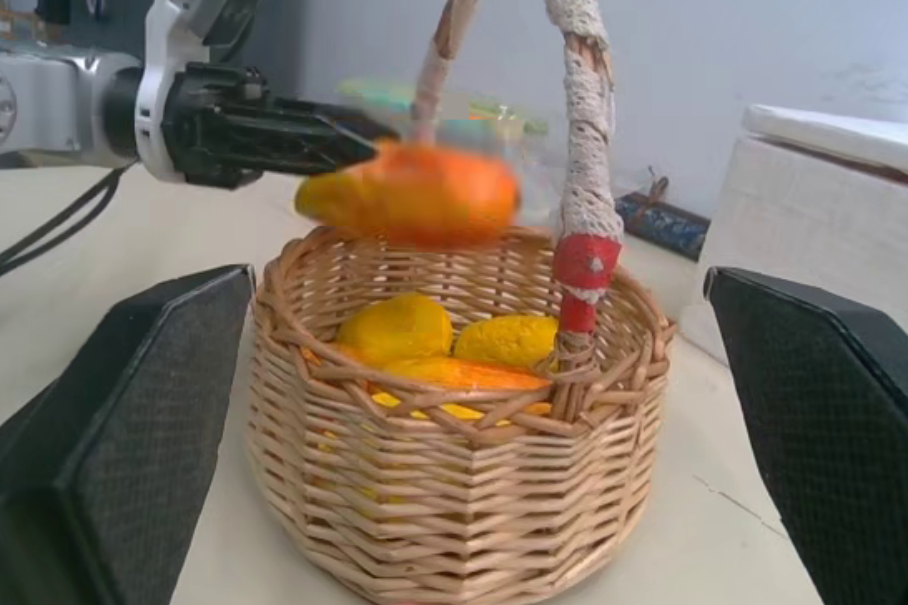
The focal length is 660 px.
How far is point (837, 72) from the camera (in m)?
0.68
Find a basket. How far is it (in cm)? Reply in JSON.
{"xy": [426, 506], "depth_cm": 23.4}
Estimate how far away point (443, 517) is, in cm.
23.6
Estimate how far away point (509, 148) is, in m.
0.65
